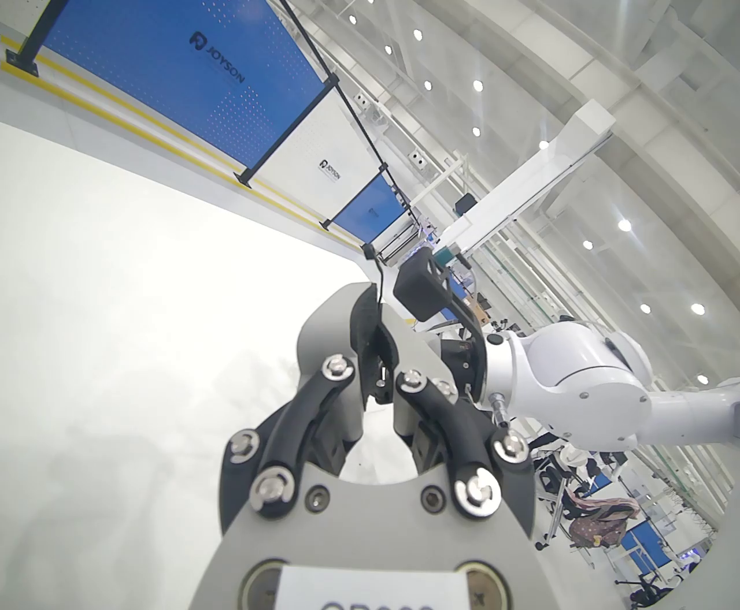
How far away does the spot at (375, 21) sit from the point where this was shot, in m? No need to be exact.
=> 5.0 meters
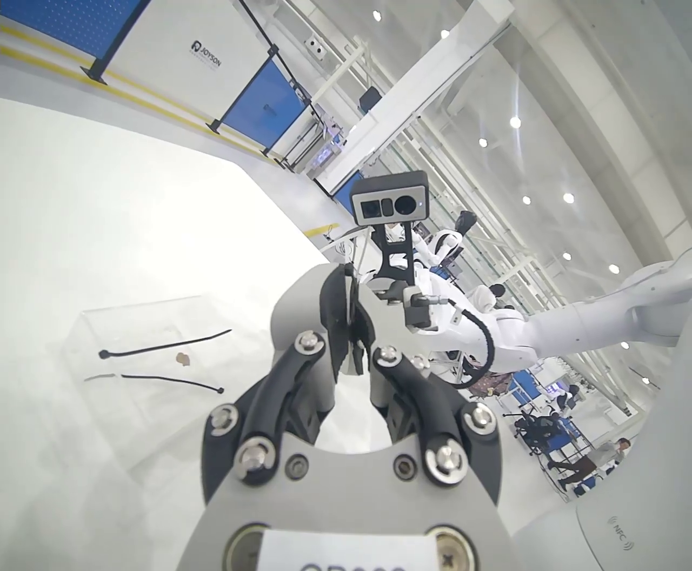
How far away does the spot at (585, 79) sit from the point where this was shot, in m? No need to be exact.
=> 3.2 meters
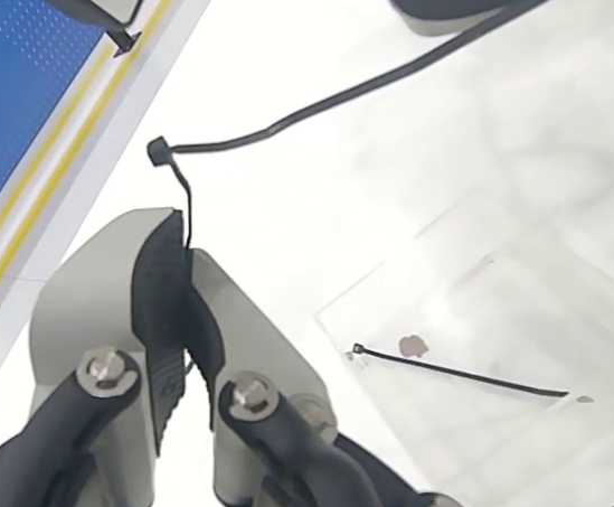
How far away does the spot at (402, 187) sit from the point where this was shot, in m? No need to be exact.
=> 0.3 meters
